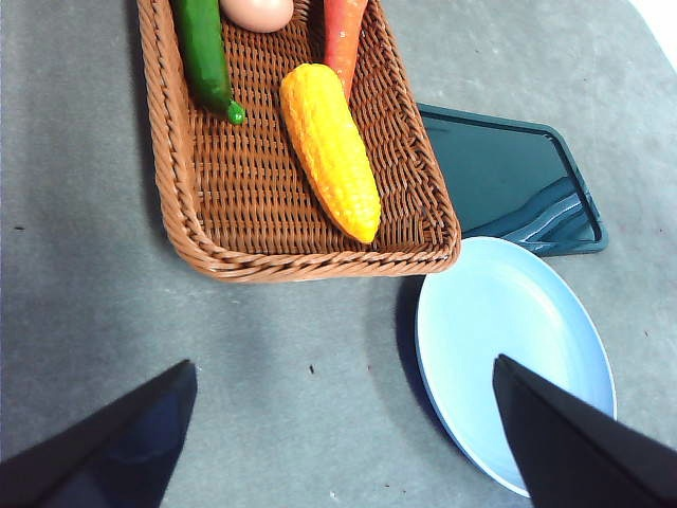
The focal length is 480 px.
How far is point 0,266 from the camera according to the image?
250mm

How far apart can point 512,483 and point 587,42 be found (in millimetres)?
730

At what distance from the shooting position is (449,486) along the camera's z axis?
32.2 centimetres

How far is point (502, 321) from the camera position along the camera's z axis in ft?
1.344

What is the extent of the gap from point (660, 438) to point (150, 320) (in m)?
0.460

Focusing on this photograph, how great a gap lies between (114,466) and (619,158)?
0.723m

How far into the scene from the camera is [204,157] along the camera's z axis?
328mm

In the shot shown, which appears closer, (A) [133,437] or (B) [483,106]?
(A) [133,437]

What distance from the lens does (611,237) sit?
1.835 ft

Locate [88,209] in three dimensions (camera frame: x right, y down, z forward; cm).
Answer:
(-15.2, -2.7, 28.4)

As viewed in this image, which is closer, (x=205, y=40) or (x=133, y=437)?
(x=133, y=437)

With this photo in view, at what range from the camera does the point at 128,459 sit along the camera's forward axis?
0.300ft

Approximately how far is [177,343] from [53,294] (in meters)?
0.069

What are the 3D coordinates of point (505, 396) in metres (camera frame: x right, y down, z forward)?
(0.037, 0.033, 0.112)

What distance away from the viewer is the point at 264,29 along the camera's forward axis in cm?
38.7

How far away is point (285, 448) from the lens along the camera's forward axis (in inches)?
11.08

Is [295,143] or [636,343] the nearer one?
[295,143]
